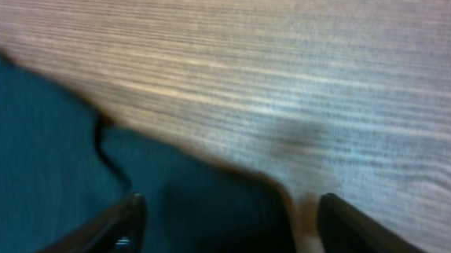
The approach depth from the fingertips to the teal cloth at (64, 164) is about six centimetres.
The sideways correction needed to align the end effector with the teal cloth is ten centimetres left.
